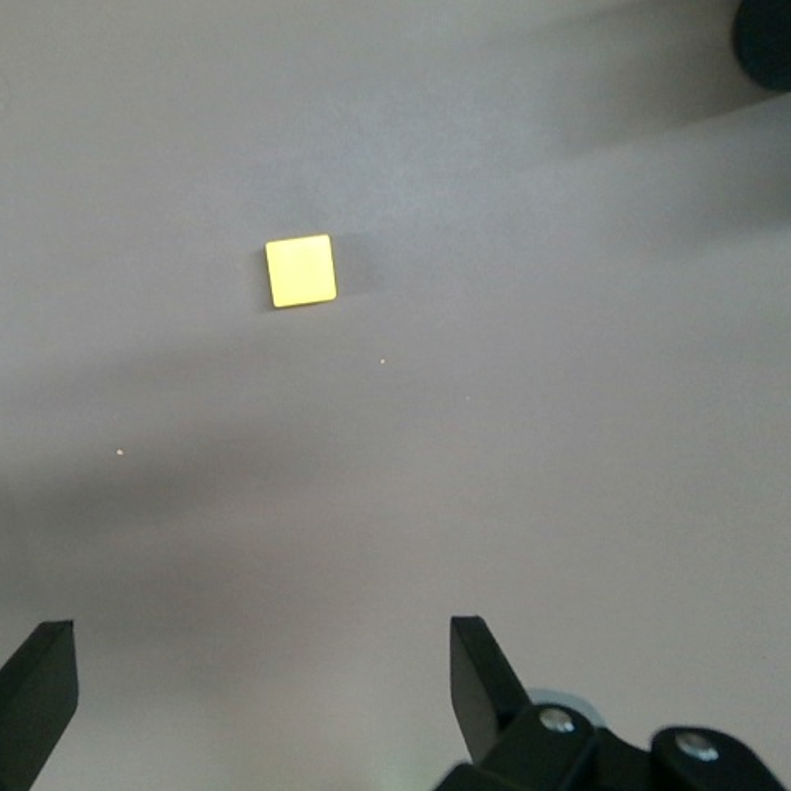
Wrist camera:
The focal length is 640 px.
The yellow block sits 0.37 metres from the gripper's fingertips.
